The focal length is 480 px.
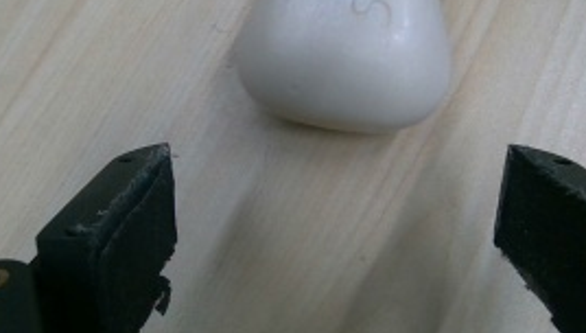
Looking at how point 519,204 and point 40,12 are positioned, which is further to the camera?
point 40,12

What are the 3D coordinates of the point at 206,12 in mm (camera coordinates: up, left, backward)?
(46, 26, -140)

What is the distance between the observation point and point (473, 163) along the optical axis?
0.13 meters

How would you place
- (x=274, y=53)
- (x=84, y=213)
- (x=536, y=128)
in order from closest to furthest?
(x=84, y=213) → (x=274, y=53) → (x=536, y=128)

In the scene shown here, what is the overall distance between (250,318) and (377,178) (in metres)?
0.05

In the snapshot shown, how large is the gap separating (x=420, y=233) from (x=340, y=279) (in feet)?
0.08

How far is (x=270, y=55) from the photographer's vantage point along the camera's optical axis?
10.8cm

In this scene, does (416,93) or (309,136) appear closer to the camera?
(416,93)

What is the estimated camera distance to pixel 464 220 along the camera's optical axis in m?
0.12

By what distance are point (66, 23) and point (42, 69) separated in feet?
0.05

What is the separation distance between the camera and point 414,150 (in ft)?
0.42

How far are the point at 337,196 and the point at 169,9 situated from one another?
0.246ft

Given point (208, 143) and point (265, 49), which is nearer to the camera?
point (265, 49)

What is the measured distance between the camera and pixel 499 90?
0.13 meters

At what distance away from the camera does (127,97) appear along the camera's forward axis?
0.14 m

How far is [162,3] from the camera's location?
14.2 centimetres

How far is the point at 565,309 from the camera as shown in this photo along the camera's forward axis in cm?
7.8

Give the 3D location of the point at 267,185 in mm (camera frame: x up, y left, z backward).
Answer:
(-5, 7, -130)

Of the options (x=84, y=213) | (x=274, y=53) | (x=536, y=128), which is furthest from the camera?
(x=536, y=128)

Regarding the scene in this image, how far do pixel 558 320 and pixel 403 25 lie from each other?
65 mm

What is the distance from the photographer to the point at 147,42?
0.14 m

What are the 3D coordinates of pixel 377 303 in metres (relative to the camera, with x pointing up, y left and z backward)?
(-0.035, -0.022, -0.123)

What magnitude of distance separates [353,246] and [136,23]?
0.299 ft
